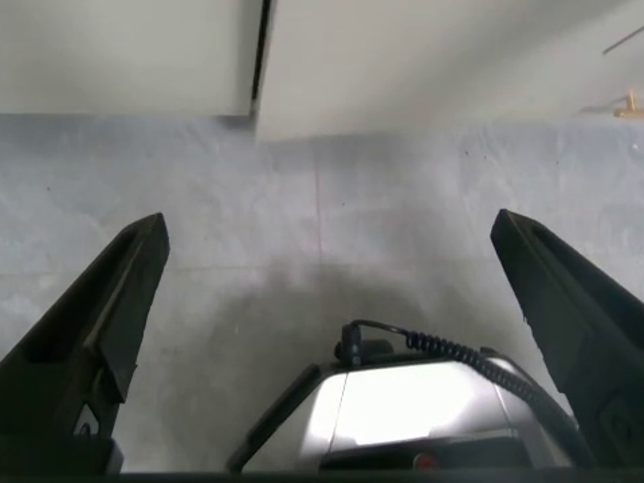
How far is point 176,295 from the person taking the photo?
27.08 inches

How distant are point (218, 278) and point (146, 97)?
1.005 ft

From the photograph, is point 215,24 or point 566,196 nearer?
point 215,24

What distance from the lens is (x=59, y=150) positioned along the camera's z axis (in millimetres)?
647

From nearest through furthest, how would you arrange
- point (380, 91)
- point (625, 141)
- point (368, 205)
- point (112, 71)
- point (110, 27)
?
1. point (110, 27)
2. point (112, 71)
3. point (380, 91)
4. point (368, 205)
5. point (625, 141)

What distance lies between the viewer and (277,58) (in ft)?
1.434

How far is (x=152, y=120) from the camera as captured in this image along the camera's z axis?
0.675 meters

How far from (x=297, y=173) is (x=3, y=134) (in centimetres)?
44.8

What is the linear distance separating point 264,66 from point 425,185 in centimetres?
42.3

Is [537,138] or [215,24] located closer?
[215,24]

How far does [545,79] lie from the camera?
0.542 metres

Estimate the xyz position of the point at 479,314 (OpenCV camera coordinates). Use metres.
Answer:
(0.290, 0.135, 0.821)

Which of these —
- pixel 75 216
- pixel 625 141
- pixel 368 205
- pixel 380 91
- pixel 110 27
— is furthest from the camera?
pixel 625 141

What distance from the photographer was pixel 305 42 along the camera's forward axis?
0.413 meters

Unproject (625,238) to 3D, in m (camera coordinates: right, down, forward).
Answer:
(0.611, -0.006, 0.905)

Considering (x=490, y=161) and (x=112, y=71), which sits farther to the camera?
(x=490, y=161)

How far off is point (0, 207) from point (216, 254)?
1.079 feet

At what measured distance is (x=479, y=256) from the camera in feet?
2.692

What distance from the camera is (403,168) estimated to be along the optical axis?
2.539 feet

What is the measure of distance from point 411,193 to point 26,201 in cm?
62.1

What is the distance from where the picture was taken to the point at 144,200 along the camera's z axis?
67.5 centimetres

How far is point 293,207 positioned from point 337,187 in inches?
3.27

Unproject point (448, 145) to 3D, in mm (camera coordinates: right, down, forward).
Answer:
(226, -172, 799)
